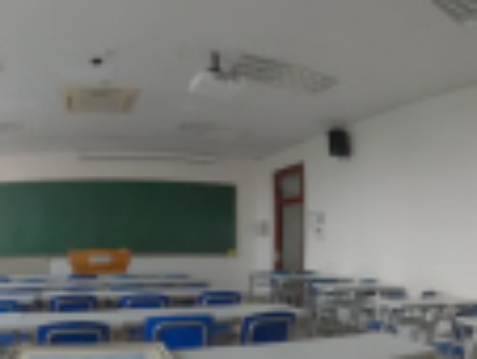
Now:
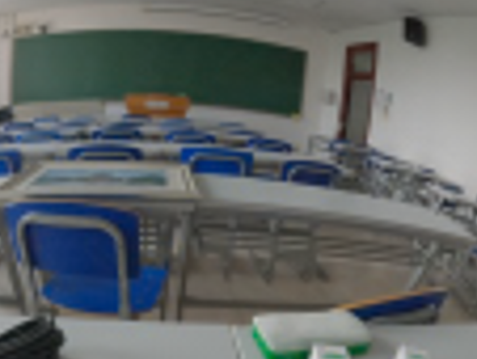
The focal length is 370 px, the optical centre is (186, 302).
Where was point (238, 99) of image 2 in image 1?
[175, 244]
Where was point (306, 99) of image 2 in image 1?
[239, 234]
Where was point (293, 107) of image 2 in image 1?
[228, 244]
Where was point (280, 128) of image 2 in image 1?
[220, 269]
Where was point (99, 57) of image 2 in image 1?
[40, 210]
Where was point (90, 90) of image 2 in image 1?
[34, 246]
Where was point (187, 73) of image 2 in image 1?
[125, 224]
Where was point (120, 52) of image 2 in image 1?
[60, 205]
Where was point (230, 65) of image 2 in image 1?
[164, 211]
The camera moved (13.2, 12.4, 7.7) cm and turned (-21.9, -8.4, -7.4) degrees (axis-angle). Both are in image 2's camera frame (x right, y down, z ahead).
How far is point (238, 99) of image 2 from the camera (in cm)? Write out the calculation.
In image 1: (175, 244)
Lens distortion: too large to triangulate
Depth ~ 610.8 cm
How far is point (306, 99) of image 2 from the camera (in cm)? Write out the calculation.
In image 1: (239, 234)
Lens distortion: too large to triangulate
Depth ~ 618.2 cm
